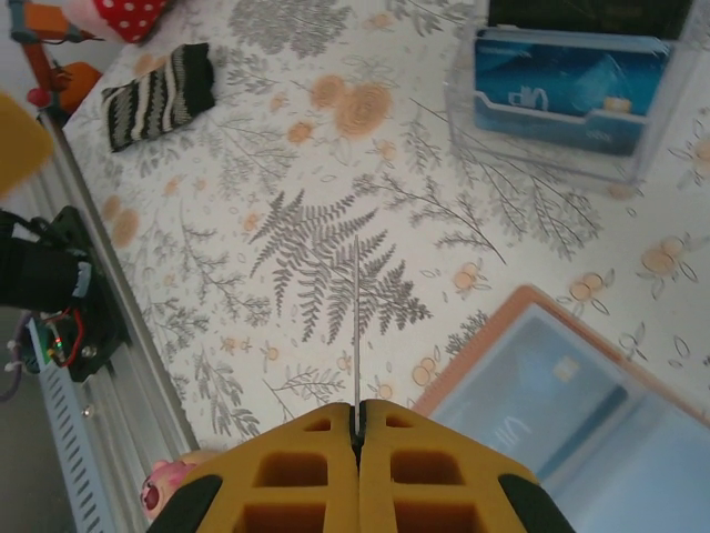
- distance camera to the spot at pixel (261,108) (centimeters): 38.0
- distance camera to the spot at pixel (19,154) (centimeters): 7.4
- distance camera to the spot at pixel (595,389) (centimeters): 20.2
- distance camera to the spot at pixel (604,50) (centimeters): 19.6
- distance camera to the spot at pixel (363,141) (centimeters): 31.7
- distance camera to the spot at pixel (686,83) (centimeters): 22.5
